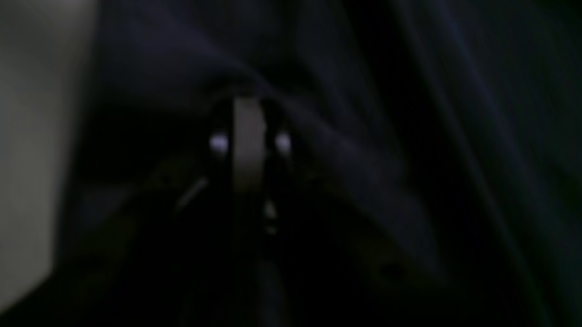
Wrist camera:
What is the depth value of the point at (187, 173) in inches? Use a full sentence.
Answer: The camera sees the point at (187, 173) at a depth of 3.4 inches.
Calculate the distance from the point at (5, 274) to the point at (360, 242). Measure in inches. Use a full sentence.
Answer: A straight line from the point at (5, 274) to the point at (360, 242) would be 3.5 inches long.
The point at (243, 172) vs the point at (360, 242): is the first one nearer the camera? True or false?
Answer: false
